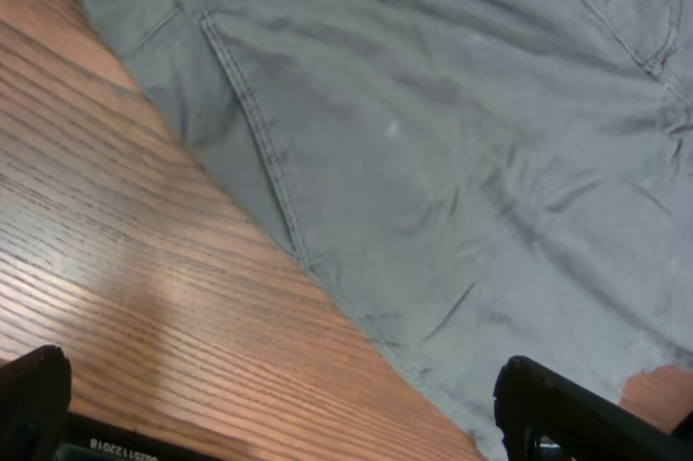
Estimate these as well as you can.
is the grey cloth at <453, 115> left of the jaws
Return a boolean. false
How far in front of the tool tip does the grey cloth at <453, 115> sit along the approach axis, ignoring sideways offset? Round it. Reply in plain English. Looks like 20 centimeters.
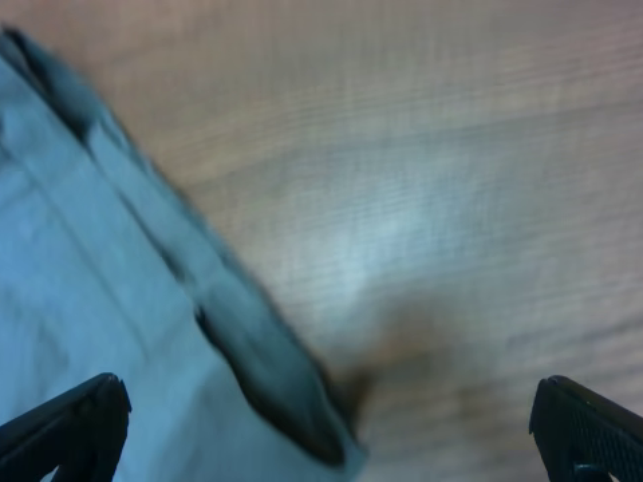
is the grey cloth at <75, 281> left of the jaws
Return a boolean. true
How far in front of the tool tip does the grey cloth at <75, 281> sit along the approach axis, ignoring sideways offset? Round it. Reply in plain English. Looks like 11 centimeters.
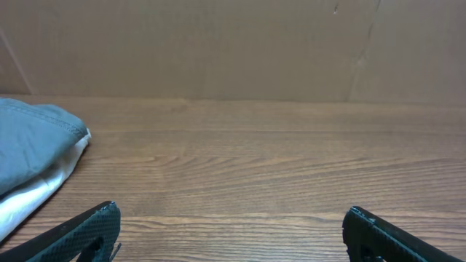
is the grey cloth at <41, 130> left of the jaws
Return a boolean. true
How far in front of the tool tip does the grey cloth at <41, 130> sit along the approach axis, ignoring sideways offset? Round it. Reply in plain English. Looks like 20 centimeters.
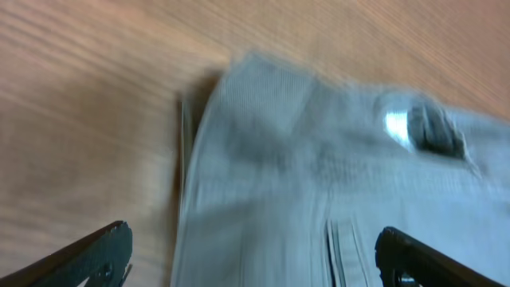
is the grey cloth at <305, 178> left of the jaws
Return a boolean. false
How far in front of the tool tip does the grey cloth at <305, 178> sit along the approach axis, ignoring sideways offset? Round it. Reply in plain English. Looks like 8 centimeters.
